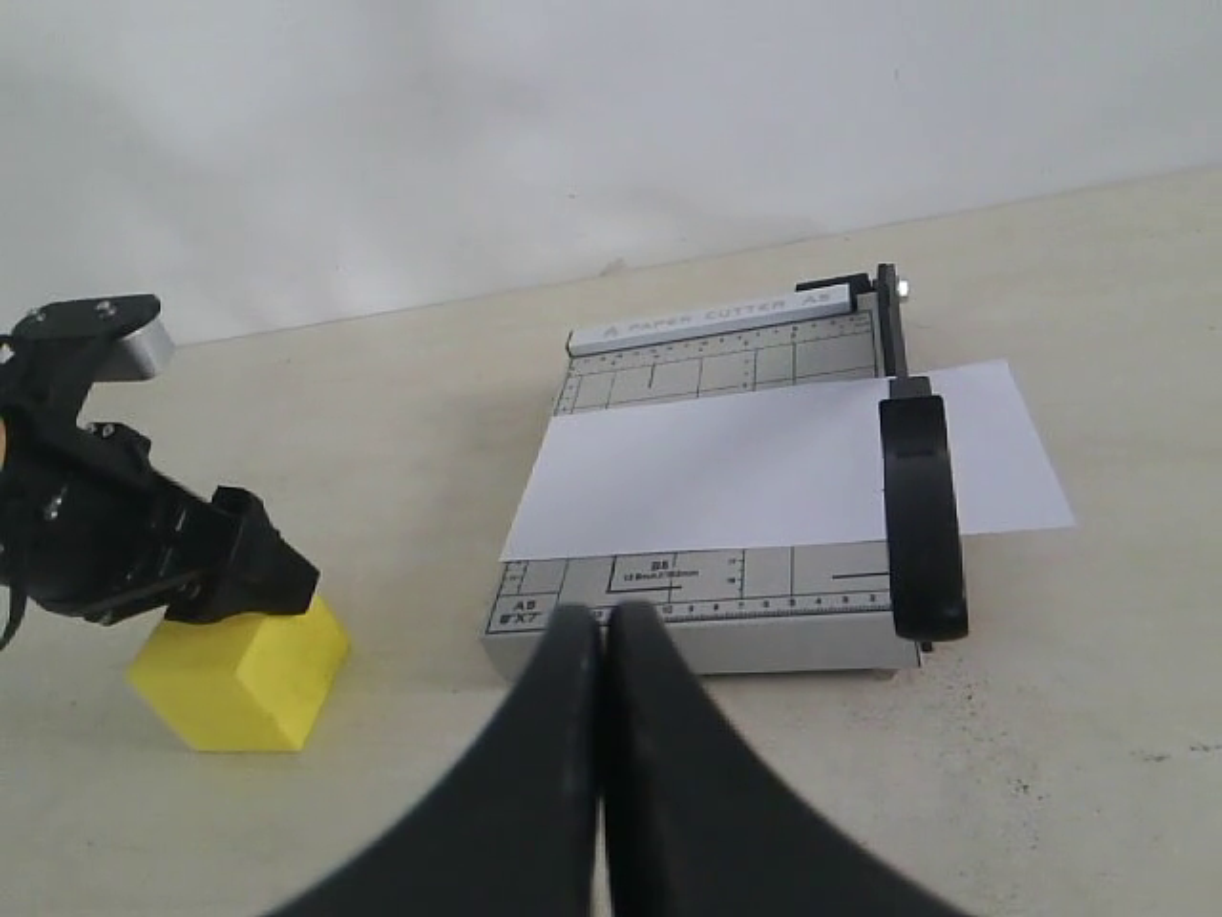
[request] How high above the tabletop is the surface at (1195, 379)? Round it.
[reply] Its height is 0 in.
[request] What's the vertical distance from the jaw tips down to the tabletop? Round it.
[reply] I'd estimate 9 in.
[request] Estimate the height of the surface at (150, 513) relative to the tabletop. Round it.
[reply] It's 6 in up.
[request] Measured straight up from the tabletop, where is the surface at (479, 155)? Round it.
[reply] Its height is 4 in.
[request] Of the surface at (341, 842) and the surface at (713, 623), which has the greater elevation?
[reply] It's the surface at (713, 623).
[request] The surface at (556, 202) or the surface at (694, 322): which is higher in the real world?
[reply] The surface at (556, 202) is higher.
